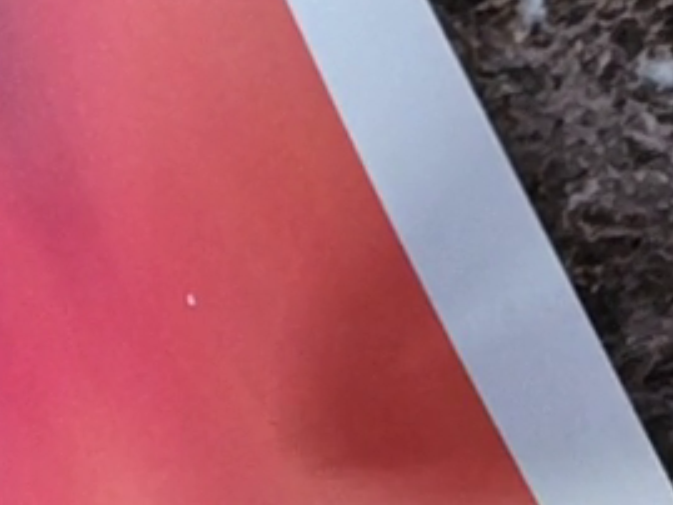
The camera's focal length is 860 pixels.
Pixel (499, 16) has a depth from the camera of 10.2 centimetres.
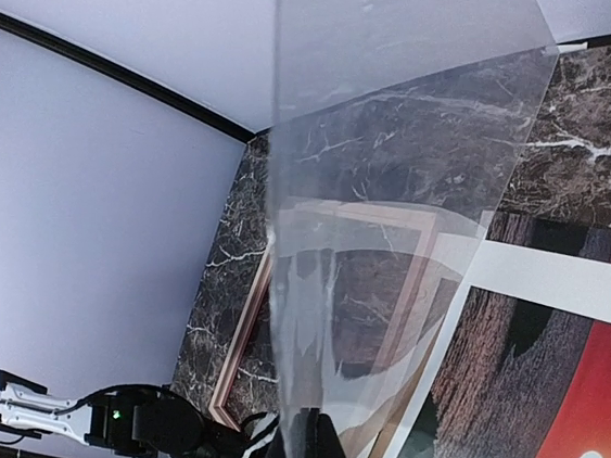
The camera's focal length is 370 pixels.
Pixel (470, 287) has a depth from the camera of 35.8 centimetres.
